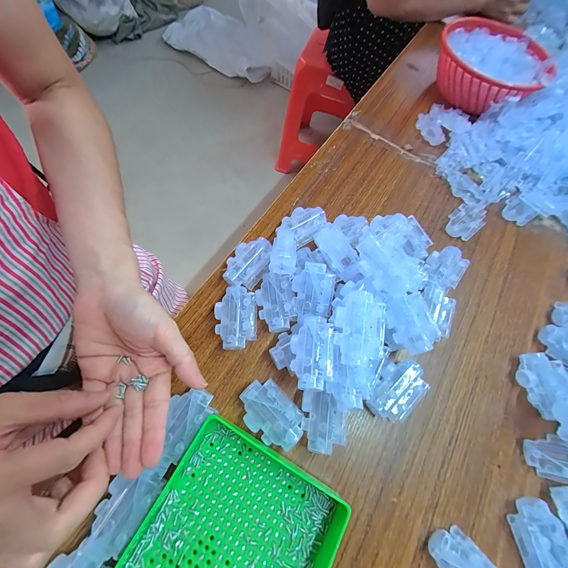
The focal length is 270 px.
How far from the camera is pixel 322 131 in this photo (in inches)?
51.49

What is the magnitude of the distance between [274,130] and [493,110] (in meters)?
1.003

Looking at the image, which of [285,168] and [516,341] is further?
[285,168]

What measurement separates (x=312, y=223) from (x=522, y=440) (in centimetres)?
34.0

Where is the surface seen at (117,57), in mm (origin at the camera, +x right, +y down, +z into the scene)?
(-864, -1185, 1387)

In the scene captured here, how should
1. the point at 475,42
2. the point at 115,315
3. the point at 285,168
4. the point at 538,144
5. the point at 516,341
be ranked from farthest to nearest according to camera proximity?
1. the point at 285,168
2. the point at 475,42
3. the point at 538,144
4. the point at 516,341
5. the point at 115,315

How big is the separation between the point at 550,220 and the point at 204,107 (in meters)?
1.569

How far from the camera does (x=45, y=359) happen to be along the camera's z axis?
12.32 inches

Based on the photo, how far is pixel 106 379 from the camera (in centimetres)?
23.8

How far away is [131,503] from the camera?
241 millimetres

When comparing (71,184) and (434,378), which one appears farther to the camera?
(434,378)

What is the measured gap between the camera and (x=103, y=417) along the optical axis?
20.5 centimetres

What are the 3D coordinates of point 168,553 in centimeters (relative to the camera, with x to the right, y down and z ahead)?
(-9.7, 22.8, 24.1)

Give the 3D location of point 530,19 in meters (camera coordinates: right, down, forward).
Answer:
(0.588, -0.633, 0.592)

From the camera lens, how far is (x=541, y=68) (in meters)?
0.442

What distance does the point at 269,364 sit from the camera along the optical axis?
313 millimetres

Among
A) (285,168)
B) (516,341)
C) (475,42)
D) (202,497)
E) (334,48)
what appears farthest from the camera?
(285,168)

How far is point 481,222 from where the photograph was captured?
1.267 ft

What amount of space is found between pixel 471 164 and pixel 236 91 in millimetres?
1357

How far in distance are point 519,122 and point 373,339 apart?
0.463m

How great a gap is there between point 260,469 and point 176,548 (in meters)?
0.087

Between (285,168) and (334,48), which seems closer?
(334,48)

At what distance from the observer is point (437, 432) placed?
0.294 metres
